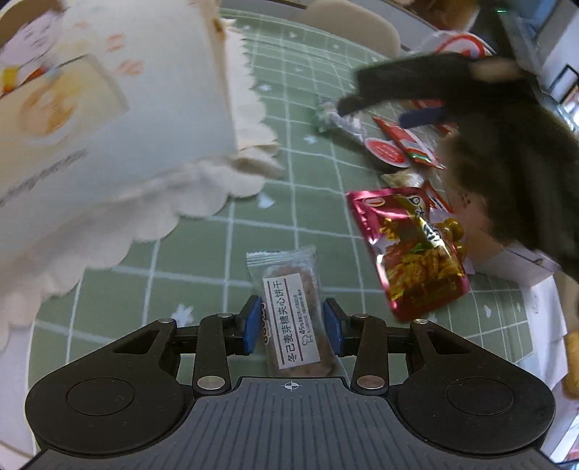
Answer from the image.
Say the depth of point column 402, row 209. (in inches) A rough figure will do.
roughly 9 in
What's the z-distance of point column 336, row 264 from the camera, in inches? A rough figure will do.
roughly 8 in
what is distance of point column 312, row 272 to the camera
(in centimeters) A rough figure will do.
roughly 16 cm
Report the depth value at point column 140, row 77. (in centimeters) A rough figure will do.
roughly 13 cm
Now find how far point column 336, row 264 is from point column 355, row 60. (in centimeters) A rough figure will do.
roughly 54 cm
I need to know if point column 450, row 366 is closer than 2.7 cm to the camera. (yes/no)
no
